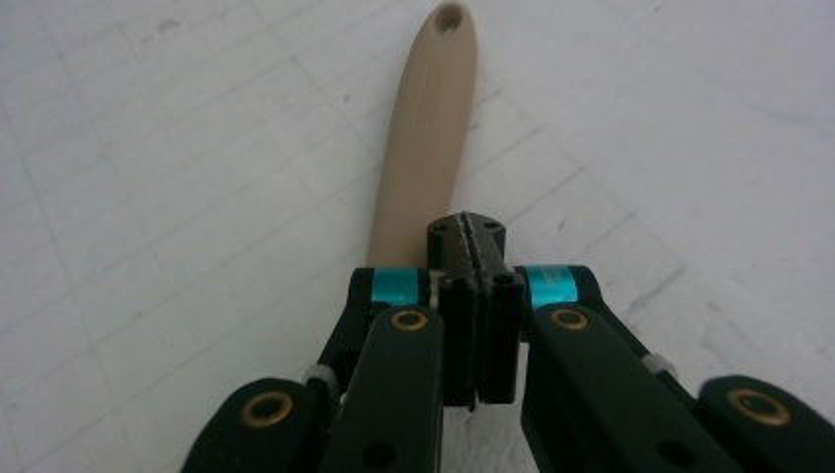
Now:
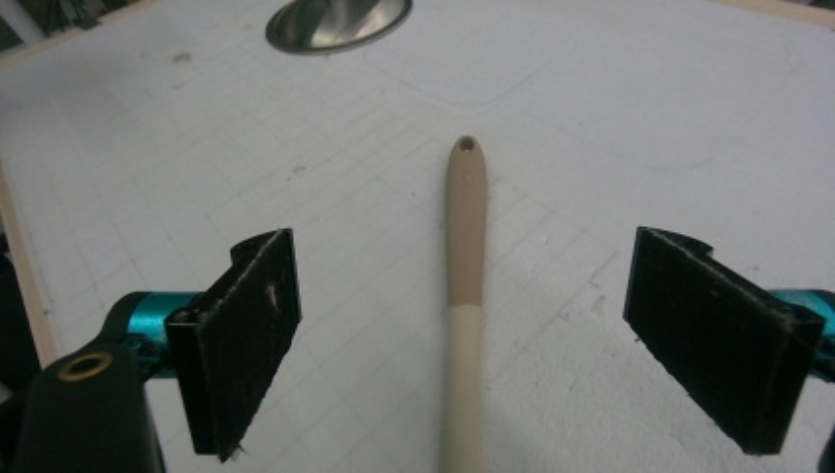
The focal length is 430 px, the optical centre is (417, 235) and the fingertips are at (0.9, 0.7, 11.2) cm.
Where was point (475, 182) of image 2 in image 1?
[452, 93]
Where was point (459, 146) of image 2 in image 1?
[436, 20]
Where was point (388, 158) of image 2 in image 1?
[319, 27]
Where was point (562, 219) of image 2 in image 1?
[595, 187]
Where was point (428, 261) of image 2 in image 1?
[346, 229]
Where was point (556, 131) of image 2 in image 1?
[612, 17]
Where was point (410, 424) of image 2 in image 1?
out of view
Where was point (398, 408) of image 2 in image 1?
out of view
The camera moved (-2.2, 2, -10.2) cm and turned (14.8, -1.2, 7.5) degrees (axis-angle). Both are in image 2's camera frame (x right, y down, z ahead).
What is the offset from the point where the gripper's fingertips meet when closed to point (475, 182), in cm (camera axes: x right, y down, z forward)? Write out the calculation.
Match in image 1: (452, 93)
Lens distortion: small
Without the rotation = (452, 93) rotated by (-14.8, 1.2, -7.5) degrees = (448, 205)
Disparity in x = 448 - 475 = -27 px
Pixels from centre = 448 - 417 = 31 px
Depth = (focal length * move right - pixels from centre * move ahead) / disparity = (430 * (-2.2) - 31 * (-10.2)) / (-27) = (-946 - (-316.2)) / (-27) = -629.8 / (-27) = 23.3 cm
Right of the camera = (x - centre x) * depth / focal length = (475 - 417) * 23.3 / 430 = 3.1 cm
Down from the camera = (y - centre y) * depth / focal length = (182 - 235) * 23.3 / 430 = -2.9 cm
Offset = (right, down, depth) - fingertips = (3.1, -2.9, 23.3) - (0.9, 0.7, 11.2) = (2.2, -3.6, 12.1) cm
Between the fingers? no
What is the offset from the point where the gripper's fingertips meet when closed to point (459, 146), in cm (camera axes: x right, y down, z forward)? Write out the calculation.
Match in image 1: (436, 20)
Lens distortion: small
Without the rotation = (436, 20) rotated by (-14.8, 1.2, -7.5) degrees = (424, 144)
Disparity in x = 424 - 459 = -35 px
Pixels from centre = 424 - 417 = 7 px
Depth = (focal length * move right - pixels from centre * move ahead) / disparity = (430 * (-2.2) - 7 * (-10.2)) / (-35) = (-946 - (-71.4)) / (-35) = -874.6 / (-35) = 25.0 cm
Right of the camera = (x - centre x) * depth / focal length = (459 - 417) * 25.0 / 430 = 2.4 cm
Down from the camera = (y - centre y) * depth / focal length = (146 - 235) * 25.0 / 430 = -5.2 cm
Offset = (right, down, depth) - fingertips = (2.4, -5.2, 25.0) - (0.9, 0.7, 11.2) = (1.5, -5.9, 13.8) cm
Between the fingers? no
